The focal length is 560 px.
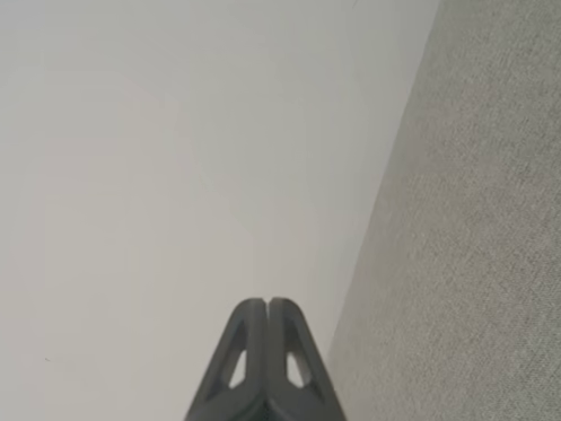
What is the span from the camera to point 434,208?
30.3 cm

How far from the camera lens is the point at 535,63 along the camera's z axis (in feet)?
0.75

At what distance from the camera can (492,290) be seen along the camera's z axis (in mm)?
235

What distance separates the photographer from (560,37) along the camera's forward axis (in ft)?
0.70

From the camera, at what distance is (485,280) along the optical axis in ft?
0.79

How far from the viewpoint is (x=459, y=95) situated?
0.30 m

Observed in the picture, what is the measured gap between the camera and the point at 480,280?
0.24 m

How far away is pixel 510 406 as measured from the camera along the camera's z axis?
0.21 m
